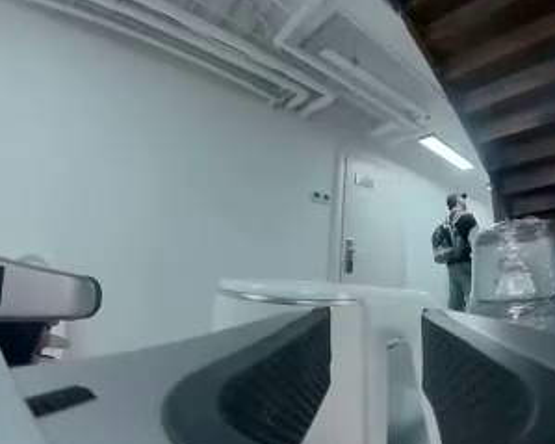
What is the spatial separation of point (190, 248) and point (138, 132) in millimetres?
899

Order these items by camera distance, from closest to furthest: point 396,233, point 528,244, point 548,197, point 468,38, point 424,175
point 528,244, point 468,38, point 548,197, point 396,233, point 424,175

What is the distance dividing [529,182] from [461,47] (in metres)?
1.28

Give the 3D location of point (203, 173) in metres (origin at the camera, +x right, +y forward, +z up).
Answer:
(-0.577, 2.218, 0.359)

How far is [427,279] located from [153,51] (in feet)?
12.89

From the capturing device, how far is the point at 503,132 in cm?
150.0

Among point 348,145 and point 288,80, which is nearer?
point 288,80

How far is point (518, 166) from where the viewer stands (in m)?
1.64

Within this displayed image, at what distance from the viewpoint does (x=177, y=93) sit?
7.110 ft

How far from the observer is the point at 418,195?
3.55 metres

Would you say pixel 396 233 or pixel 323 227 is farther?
pixel 396 233

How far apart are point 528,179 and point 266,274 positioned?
2.34 meters

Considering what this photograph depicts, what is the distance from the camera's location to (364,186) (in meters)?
3.03

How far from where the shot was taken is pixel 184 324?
2.03 m

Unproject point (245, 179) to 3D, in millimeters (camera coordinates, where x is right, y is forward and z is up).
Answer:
(-266, 2380, 348)

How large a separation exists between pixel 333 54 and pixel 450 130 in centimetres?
205.4

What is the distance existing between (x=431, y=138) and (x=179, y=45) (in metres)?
2.73

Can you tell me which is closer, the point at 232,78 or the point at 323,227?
the point at 232,78

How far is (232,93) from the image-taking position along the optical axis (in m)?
2.40

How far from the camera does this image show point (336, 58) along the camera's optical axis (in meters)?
1.88

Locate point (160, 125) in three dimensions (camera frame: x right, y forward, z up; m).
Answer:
(-0.907, 2.095, 0.690)

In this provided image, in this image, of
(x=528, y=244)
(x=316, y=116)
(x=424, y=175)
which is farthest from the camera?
(x=424, y=175)

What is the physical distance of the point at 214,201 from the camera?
7.339 feet
